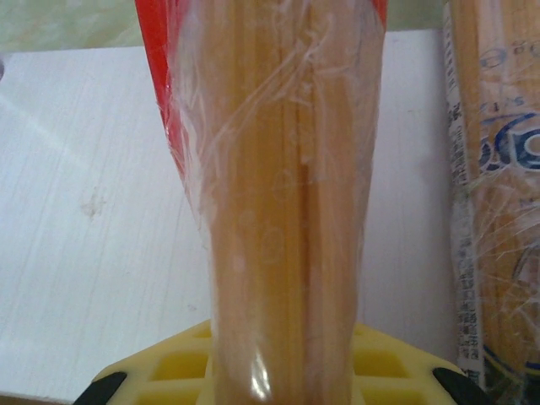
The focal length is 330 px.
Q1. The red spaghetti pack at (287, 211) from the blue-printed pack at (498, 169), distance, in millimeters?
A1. ~104 mm

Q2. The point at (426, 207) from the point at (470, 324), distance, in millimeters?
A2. ~52 mm

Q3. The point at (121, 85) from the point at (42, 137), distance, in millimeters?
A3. ~56 mm

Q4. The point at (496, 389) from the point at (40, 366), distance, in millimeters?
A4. ~181 mm

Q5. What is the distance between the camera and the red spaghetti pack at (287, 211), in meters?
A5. ~0.055 m

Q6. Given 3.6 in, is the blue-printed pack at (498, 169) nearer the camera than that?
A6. no

